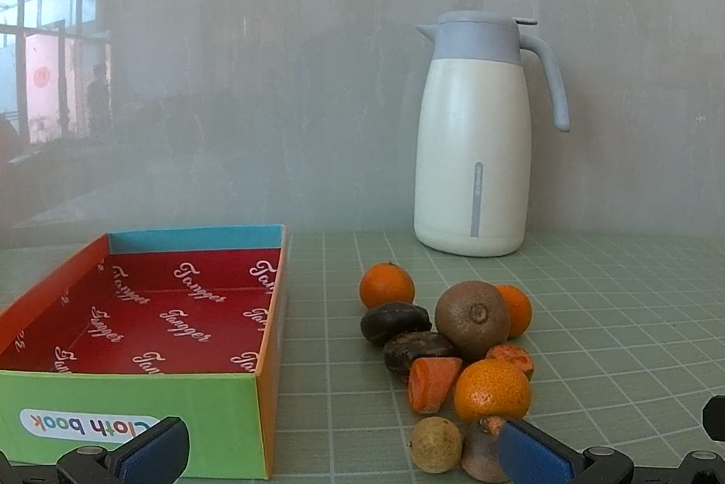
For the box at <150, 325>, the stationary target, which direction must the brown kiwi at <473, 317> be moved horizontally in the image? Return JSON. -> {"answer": "left"}
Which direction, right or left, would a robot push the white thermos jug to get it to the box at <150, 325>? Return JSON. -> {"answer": "left"}
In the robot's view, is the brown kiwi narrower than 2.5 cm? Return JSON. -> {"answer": false}
